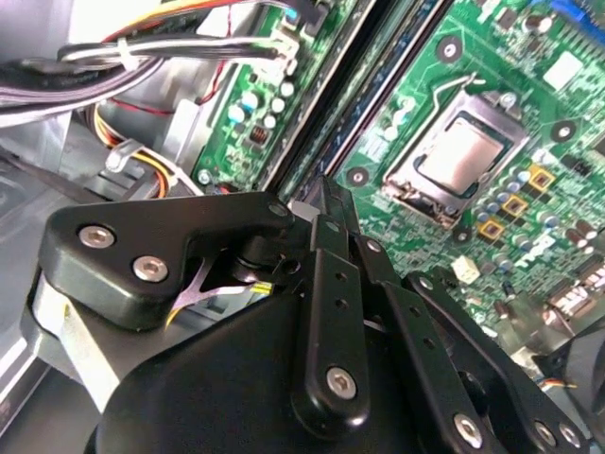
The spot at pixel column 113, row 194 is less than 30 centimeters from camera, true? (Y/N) Y.
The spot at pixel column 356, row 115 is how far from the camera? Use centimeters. 18.4 centimeters.
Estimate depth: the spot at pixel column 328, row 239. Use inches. 4.6 inches.
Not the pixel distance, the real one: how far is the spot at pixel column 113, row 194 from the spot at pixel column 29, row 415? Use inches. 4.7 inches.
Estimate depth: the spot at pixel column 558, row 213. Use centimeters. 21.4 centimeters.
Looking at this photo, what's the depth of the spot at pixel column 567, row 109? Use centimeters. 18.3 centimeters.
